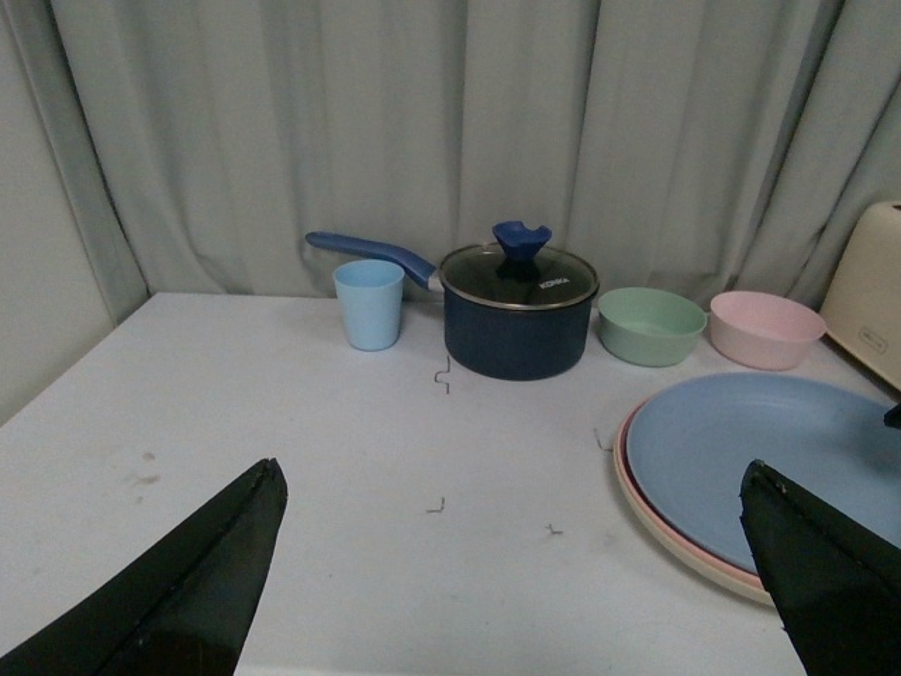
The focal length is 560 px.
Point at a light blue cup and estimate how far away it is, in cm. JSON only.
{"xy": [368, 285], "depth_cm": 63.8}
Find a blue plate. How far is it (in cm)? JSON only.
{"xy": [696, 435], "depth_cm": 49.8}
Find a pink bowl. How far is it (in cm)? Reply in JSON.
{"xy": [762, 317], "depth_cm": 67.4}
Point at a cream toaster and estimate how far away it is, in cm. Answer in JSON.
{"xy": [862, 306], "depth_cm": 60.9}
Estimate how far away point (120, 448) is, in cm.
48.6
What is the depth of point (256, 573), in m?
0.090
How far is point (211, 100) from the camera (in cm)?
58.0
